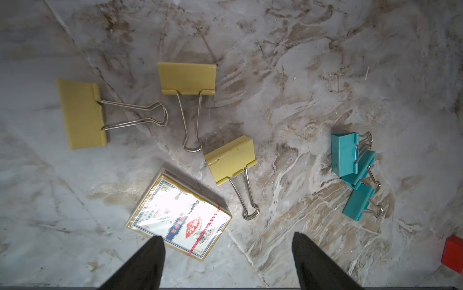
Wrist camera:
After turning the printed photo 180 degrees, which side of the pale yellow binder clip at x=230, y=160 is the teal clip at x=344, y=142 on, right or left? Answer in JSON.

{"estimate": "left"}

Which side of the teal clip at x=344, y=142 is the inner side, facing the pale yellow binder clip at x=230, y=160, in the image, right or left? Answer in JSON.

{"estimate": "left"}

